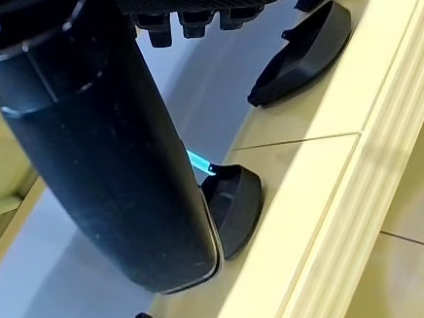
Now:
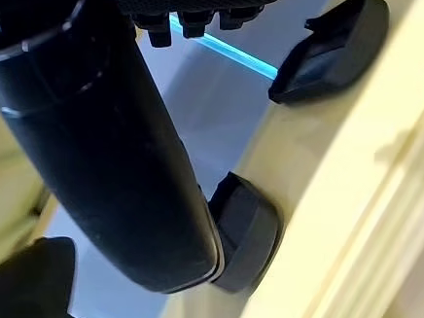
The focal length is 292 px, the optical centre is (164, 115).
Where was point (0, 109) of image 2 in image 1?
on the gripper
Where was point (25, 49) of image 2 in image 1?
on the gripper
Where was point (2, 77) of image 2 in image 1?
on the gripper
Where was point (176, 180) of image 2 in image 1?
on the gripper
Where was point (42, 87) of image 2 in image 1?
on the gripper
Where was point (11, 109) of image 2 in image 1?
on the gripper
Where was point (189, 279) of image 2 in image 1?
on the gripper
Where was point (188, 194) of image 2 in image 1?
on the gripper
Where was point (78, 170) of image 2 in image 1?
on the gripper
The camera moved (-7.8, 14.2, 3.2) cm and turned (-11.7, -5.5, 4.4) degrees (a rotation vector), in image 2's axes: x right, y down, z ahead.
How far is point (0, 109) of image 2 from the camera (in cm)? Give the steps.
Match in image 1: it moves with the camera, so can't triangulate
Depth by eye ≈ 5.3 cm
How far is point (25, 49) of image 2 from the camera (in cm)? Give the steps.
Match in image 1: it moves with the camera, so can't triangulate
Depth by eye ≈ 4.6 cm
